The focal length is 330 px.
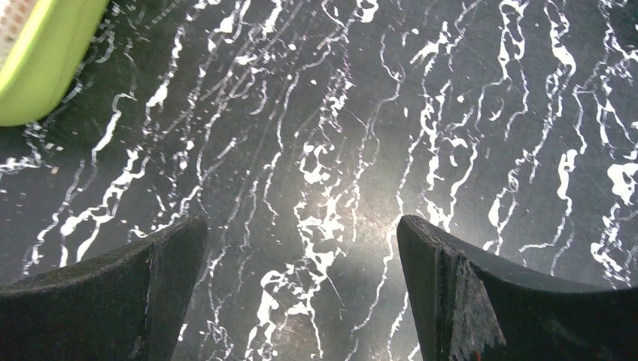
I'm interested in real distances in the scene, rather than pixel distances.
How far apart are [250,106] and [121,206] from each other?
168 mm

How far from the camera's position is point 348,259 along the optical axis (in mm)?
314

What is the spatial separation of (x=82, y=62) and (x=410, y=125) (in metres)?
0.37

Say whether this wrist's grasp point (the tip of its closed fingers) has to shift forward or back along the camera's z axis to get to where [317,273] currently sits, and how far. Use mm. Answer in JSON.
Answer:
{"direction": "forward", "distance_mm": 164}

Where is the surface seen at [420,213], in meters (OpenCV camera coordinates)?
(0.100, 0.029, 0.320)

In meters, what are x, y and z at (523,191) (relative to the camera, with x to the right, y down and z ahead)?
(0.201, 0.008, 0.320)

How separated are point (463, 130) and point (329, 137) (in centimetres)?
13.8

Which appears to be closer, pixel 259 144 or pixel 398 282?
pixel 398 282

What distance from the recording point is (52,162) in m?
0.34

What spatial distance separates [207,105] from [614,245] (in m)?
0.43

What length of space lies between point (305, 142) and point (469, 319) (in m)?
0.27

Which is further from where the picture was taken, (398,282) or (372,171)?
(372,171)

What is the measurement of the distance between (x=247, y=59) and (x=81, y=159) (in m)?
0.21

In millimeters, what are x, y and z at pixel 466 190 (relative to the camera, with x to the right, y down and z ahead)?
(146, 7, 322)

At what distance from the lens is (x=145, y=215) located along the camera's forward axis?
33.0 centimetres

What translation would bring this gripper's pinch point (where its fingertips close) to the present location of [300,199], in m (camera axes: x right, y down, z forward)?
(-0.011, -0.001, 0.178)

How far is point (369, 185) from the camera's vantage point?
0.33m

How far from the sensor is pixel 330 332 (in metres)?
0.30

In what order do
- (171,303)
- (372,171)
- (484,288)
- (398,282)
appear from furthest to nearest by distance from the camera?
(372,171) → (398,282) → (171,303) → (484,288)

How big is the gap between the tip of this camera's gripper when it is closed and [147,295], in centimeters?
7.1

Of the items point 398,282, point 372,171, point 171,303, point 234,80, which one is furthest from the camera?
point 234,80

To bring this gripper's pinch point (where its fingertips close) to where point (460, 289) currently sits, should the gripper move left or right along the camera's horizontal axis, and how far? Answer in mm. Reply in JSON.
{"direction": "right", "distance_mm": 47}

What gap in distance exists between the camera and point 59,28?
312mm

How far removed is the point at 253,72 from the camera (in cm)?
35.4

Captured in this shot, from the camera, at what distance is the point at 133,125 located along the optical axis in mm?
348

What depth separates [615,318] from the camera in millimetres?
47
